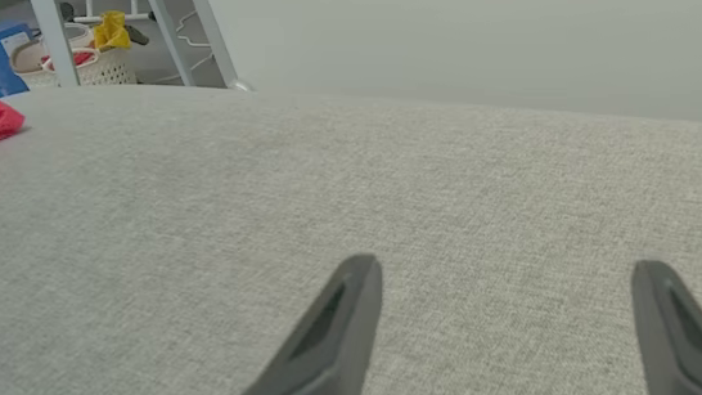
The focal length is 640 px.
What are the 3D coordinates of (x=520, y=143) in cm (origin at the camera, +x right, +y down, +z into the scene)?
(7.9, -2.6, 29.0)

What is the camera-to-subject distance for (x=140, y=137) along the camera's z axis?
390mm

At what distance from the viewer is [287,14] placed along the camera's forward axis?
711mm

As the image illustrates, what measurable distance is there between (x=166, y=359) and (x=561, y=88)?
435mm

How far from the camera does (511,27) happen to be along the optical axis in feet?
1.778

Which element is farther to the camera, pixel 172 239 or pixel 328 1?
pixel 328 1

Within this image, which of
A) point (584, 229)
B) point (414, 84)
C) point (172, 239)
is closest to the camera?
point (584, 229)

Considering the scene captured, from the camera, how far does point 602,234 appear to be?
0.684 ft

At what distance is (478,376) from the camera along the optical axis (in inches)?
6.61

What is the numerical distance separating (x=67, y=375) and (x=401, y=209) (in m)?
0.124

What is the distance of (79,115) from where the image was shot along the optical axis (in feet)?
1.514

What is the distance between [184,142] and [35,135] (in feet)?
0.409

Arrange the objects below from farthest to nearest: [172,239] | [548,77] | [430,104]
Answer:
[548,77], [430,104], [172,239]

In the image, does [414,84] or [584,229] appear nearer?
[584,229]

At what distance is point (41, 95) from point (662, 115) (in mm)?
495

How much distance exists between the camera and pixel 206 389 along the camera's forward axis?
7.60 inches

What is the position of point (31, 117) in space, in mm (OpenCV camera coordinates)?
(-212, -53, 477)

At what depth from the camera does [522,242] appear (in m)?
0.215

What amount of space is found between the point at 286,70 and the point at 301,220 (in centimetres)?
52.9

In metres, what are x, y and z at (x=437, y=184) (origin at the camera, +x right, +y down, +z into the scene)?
(0.036, -0.005, 0.263)

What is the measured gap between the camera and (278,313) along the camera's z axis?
21.5cm

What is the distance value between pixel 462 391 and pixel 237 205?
152mm

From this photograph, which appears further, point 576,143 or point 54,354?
point 576,143
